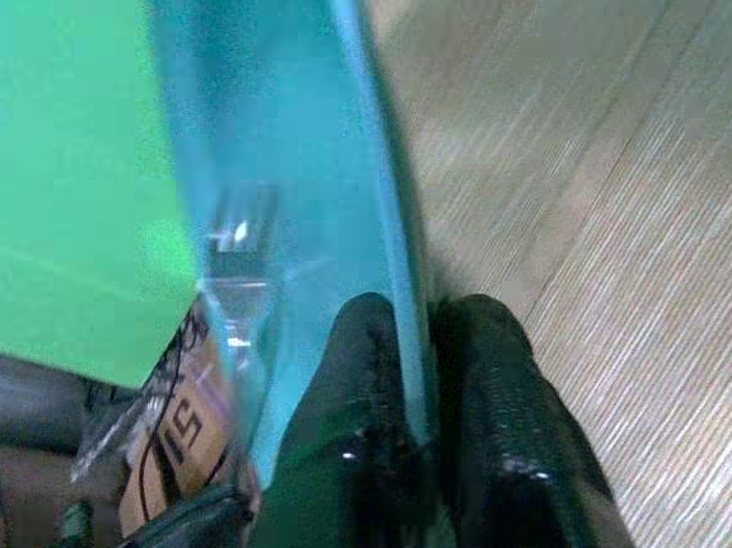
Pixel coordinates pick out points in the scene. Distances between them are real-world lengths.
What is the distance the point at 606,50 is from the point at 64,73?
27.2 centimetres

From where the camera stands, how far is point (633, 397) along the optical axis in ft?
0.418

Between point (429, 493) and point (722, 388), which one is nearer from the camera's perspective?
point (429, 493)

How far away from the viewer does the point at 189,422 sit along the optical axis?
13.92 inches

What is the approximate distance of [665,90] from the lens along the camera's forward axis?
0.486 feet

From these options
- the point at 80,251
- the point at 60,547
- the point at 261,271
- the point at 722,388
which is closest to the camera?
the point at 722,388

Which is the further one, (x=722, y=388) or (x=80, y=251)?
(x=80, y=251)

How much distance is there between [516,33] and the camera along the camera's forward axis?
19.8 cm

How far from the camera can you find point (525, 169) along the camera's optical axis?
177 millimetres

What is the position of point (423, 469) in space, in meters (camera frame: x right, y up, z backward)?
(0.007, -0.026, -0.067)

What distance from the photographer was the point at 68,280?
34.0 cm

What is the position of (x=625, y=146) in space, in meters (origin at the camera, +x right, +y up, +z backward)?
(0.077, 0.038, -0.151)

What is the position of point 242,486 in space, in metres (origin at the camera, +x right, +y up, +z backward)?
(-0.056, -0.097, -0.236)

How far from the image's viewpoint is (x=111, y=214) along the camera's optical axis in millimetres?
327

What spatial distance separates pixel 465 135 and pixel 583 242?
0.075 meters

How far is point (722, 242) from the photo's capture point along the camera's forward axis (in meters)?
0.124

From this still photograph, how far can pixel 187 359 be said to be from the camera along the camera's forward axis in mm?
377

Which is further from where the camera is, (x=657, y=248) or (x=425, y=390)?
(x=657, y=248)

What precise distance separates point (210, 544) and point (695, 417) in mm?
205

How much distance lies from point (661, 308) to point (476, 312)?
78 mm

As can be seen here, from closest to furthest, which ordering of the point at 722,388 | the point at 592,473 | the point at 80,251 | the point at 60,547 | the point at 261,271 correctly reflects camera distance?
1. the point at 592,473
2. the point at 722,388
3. the point at 261,271
4. the point at 60,547
5. the point at 80,251

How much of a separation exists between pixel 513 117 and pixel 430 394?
14.8 cm
